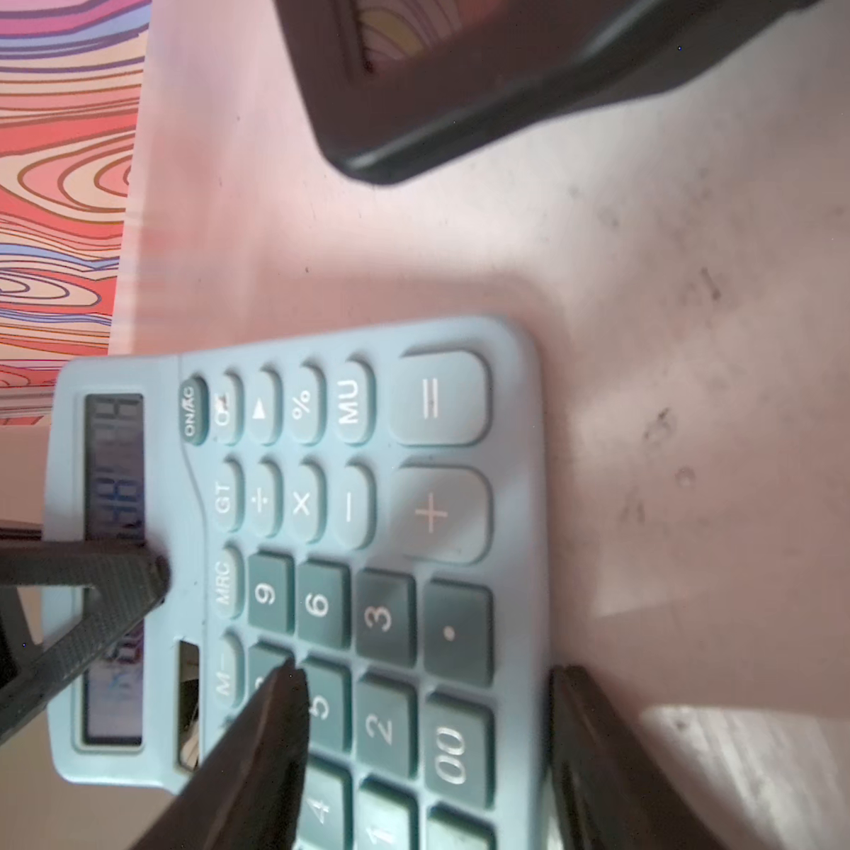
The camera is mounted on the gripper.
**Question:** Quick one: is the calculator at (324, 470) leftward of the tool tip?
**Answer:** yep

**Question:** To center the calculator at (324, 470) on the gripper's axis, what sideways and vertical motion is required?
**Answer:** left 2.8 cm / up 2.7 cm

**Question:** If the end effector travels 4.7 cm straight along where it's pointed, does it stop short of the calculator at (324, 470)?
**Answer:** nope

